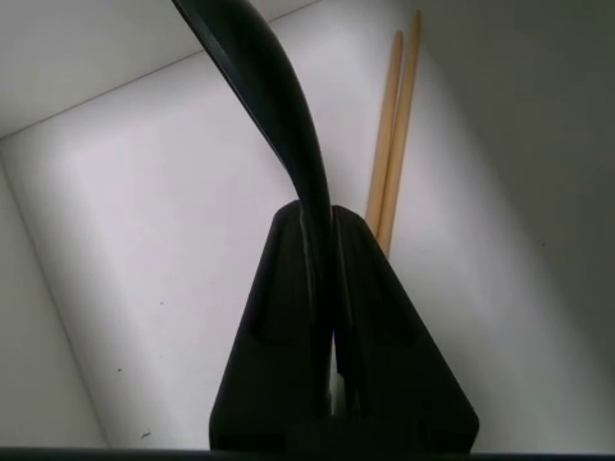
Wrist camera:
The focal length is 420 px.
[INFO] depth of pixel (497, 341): 20.9cm.
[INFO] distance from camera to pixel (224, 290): 20.8cm.
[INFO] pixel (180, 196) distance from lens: 21.3cm.
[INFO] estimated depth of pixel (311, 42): 22.7cm.
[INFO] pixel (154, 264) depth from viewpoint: 20.8cm.
